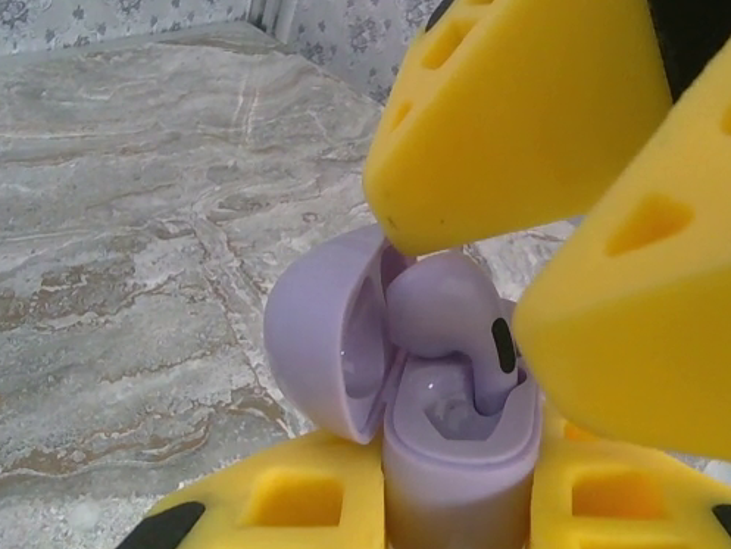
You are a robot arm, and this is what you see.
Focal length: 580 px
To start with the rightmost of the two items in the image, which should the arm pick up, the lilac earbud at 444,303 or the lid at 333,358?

The lilac earbud.

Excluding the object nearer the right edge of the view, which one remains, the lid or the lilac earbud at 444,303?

The lid.

